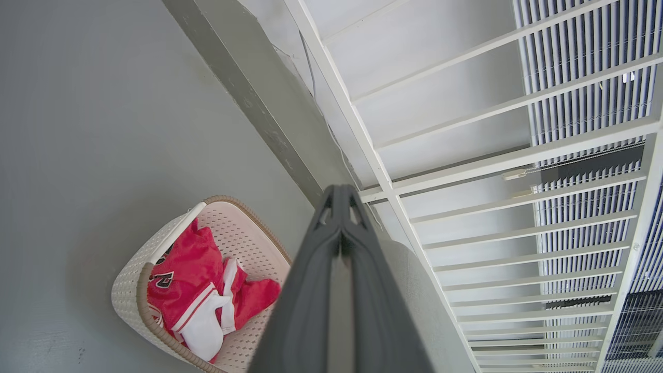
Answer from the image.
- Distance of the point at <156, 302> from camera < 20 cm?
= no
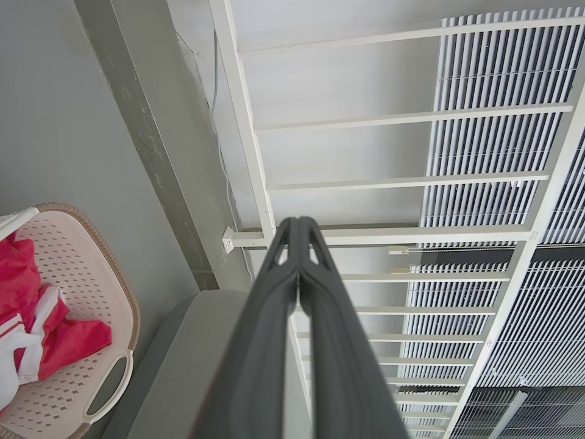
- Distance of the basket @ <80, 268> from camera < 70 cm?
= yes
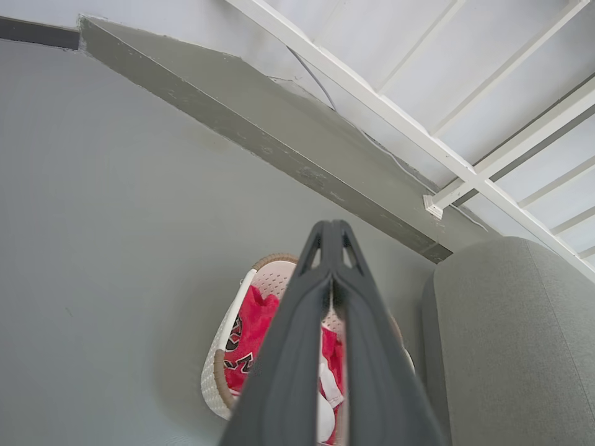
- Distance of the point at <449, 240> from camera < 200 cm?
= yes
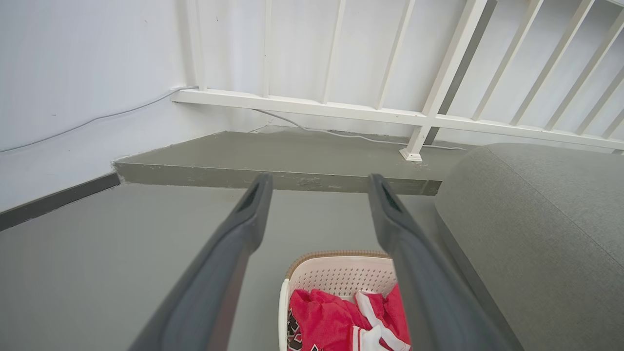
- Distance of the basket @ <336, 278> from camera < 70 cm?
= yes
